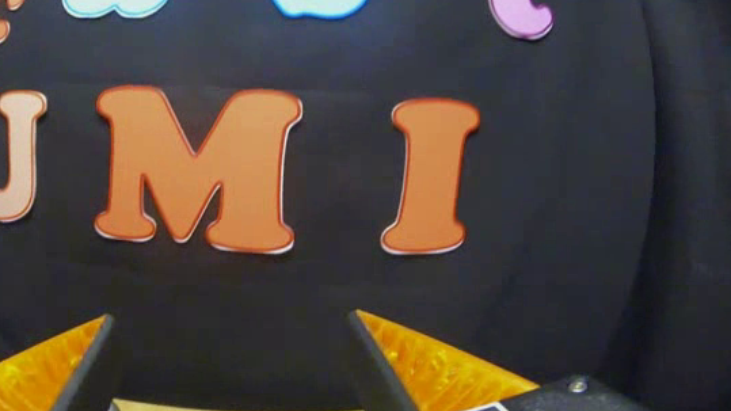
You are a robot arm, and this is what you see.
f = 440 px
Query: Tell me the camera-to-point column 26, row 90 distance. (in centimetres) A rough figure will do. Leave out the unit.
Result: 65
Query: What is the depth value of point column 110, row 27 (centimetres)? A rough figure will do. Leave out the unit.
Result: 65
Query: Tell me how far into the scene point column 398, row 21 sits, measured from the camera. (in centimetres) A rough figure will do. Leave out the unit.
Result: 72
